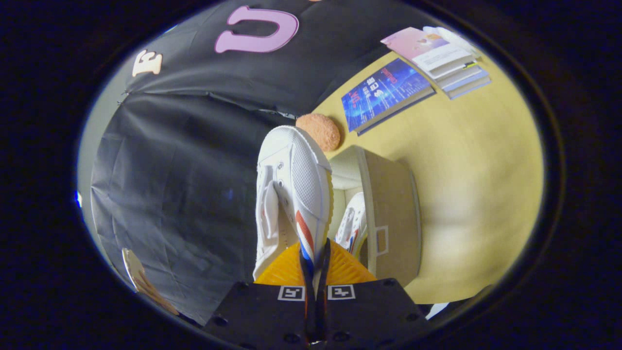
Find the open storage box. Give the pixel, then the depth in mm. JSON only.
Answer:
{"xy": [393, 209], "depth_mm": 200}

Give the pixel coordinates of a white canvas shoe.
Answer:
[291, 189]

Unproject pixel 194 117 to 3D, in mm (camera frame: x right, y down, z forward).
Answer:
(-595, -360, 561)

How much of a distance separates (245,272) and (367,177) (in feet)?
2.265

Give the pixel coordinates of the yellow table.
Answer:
[476, 184]

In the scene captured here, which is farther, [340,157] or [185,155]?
[185,155]

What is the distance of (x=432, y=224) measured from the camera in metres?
0.233

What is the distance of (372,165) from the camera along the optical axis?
19.8cm

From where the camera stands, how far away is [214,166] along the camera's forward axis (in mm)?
588

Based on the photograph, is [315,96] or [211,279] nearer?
[211,279]

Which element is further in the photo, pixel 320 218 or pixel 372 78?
pixel 372 78

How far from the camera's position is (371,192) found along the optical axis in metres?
0.180

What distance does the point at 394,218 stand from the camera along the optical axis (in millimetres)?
197

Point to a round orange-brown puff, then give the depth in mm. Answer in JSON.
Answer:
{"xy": [319, 131], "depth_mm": 473}

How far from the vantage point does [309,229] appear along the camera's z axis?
108 millimetres

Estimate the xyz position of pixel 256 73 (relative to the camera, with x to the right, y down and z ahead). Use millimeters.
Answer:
(-271, -576, 537)

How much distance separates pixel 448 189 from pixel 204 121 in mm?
930

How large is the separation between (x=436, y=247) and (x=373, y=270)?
0.585 feet

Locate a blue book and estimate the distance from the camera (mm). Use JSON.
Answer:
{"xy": [384, 93], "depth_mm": 320}

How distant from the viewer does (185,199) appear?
1.625 ft

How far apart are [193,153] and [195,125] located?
6.79 inches

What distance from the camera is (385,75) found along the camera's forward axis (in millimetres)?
313
